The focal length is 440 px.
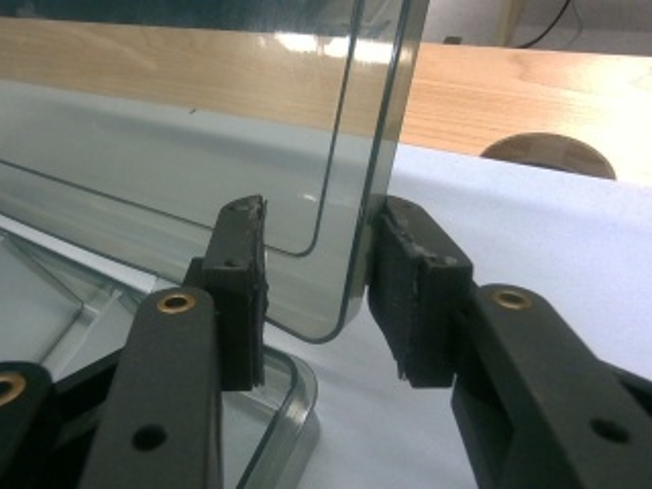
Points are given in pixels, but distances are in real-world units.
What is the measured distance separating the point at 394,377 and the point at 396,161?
0.273ft

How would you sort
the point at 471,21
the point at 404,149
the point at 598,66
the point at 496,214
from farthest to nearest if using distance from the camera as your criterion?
1. the point at 471,21
2. the point at 598,66
3. the point at 404,149
4. the point at 496,214

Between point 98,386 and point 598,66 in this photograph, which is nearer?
point 98,386

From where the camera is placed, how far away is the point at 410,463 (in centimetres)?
11.0

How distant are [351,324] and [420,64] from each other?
166 millimetres

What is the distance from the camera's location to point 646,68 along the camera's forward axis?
0.695ft

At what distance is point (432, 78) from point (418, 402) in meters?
0.173

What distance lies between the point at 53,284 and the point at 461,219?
13.5 cm

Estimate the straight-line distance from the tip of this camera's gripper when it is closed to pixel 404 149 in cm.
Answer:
8.2

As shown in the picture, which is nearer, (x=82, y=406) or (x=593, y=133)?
(x=82, y=406)

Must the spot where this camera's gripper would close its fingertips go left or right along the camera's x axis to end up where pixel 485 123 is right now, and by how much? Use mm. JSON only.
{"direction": "right", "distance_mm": 74}

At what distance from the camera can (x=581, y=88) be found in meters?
0.211

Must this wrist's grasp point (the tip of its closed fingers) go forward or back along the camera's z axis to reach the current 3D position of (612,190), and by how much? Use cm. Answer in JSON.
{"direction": "forward", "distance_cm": 3.6}

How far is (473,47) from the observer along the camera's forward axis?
0.793ft

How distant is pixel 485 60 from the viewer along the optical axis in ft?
0.767

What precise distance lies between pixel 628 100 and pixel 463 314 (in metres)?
0.179

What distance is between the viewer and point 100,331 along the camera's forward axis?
98 mm

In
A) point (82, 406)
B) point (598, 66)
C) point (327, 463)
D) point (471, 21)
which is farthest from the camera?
point (471, 21)

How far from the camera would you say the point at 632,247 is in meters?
0.136

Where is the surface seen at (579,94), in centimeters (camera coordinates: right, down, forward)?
(11.3, -6.7, 20.9)

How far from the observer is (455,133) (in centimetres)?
20.6

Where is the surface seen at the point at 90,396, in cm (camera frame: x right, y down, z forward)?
(-3.4, 2.2, 6.1)

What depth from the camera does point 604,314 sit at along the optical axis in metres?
0.125

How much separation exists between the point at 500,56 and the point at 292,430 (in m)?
0.221

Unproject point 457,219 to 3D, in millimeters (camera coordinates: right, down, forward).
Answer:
(43, -8, 151)

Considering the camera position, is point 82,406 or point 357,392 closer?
point 82,406

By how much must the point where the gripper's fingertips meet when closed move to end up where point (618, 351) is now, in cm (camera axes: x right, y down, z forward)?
(7.6, 2.1, 0.7)
